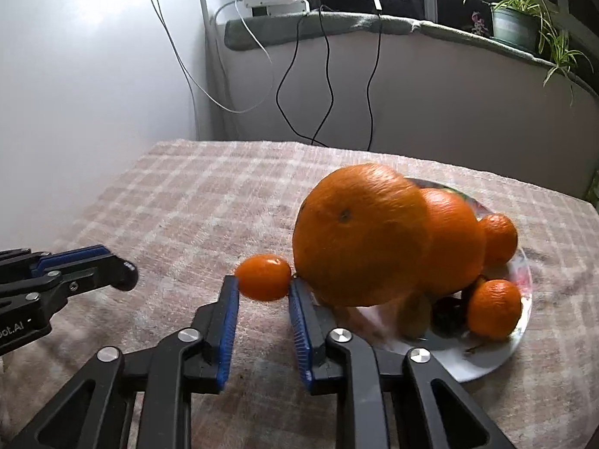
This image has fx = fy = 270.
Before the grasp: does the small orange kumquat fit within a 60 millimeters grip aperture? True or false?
True.
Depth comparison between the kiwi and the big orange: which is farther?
The kiwi.
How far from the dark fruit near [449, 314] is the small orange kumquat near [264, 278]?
119 millimeters.
